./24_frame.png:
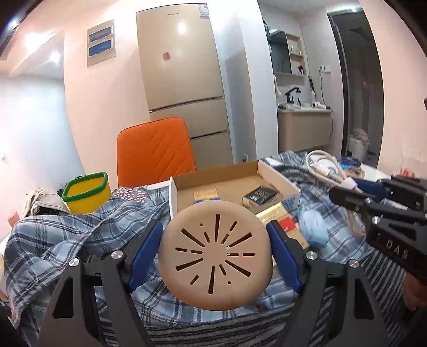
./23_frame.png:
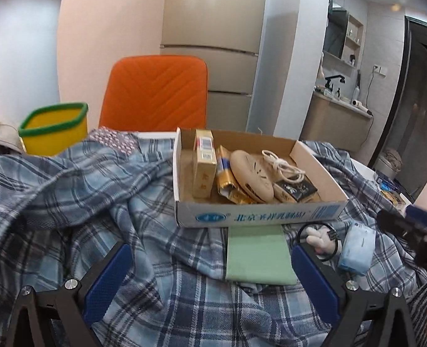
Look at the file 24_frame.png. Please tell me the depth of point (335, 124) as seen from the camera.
4.9 ft
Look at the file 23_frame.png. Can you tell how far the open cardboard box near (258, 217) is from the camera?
0.7 ft
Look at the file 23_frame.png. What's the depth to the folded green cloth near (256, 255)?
0.6 ft
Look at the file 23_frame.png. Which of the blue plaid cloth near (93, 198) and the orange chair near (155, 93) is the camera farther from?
the orange chair
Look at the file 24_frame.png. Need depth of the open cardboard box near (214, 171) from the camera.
1.4 ft
